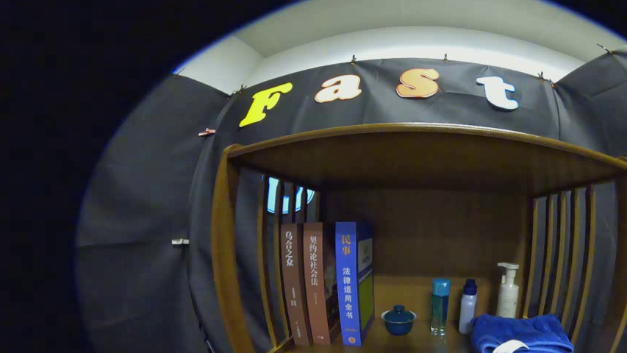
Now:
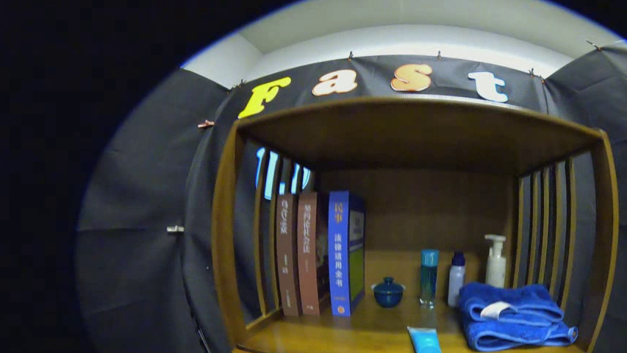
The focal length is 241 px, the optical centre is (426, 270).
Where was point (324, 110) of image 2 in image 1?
[323, 139]
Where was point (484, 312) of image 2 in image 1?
[496, 351]
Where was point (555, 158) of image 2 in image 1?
[575, 184]
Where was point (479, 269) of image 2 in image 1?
[491, 294]
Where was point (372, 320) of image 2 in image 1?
[383, 349]
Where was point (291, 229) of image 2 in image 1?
[297, 260]
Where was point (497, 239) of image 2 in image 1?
[511, 267]
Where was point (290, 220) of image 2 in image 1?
[296, 252]
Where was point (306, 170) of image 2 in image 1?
[310, 191]
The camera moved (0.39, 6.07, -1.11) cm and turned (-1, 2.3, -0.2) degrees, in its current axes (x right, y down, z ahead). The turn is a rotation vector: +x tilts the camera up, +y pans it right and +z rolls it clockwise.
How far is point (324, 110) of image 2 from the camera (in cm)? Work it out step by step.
In image 1: (323, 139)
Lens distortion: too large to triangulate
Depth ≈ 22.1 cm
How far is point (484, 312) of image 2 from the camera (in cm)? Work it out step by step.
In image 1: (496, 351)
Lens distortion: too large to triangulate
Depth ≈ 34.2 cm
